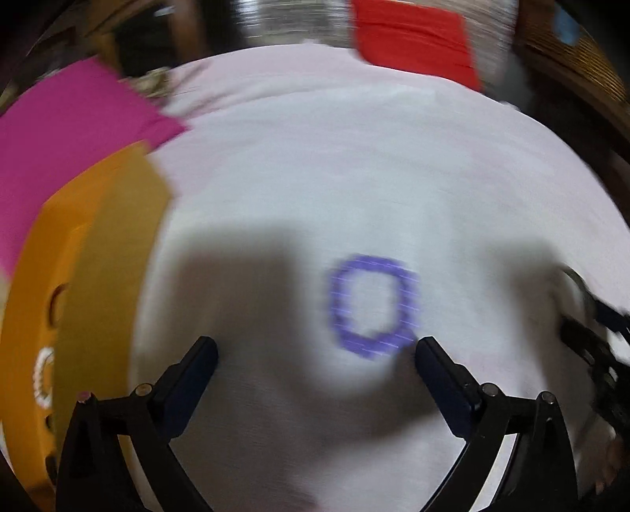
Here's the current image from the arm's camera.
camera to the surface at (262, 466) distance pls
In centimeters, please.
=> The surface at (262, 466) has a depth from the camera of 8.4cm.
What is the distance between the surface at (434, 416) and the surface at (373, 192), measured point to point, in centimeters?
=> From the surface at (434, 416) to the surface at (373, 192) it is 15.4cm.
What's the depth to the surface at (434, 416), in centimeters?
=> The depth of the surface at (434, 416) is 9.2cm.
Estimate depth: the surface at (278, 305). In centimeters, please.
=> Looking through the camera, the surface at (278, 305) is about 12.8cm away.
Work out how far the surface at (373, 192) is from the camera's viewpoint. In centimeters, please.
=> Looking through the camera, the surface at (373, 192) is about 17.2cm away.
